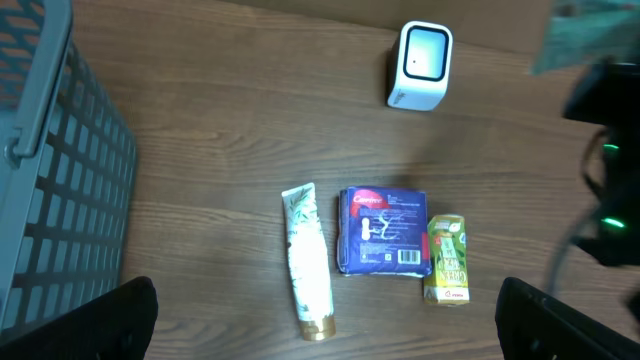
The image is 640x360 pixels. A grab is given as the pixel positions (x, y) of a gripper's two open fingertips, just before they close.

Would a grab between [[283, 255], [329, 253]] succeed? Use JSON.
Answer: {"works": true}

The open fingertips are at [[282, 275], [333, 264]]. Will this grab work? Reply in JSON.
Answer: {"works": true}

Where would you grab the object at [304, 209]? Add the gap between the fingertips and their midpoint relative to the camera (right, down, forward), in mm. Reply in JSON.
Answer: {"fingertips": [[281, 263], [332, 256]], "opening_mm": 75, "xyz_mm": [-22, 115, 471]}

